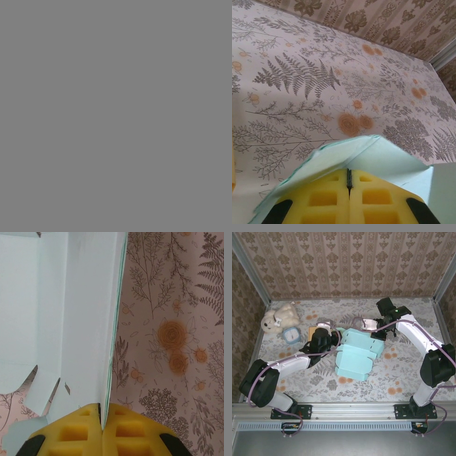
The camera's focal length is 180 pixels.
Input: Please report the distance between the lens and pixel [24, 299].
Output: ~203 mm
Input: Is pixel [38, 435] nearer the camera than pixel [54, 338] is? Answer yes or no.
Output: Yes
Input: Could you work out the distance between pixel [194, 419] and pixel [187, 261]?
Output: ~236 mm
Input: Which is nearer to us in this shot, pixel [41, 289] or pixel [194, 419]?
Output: Pixel [41, 289]
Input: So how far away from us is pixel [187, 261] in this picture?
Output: ~273 mm
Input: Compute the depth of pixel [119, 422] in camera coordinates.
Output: ~71 mm
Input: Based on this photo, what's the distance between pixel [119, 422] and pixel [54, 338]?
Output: ~138 mm
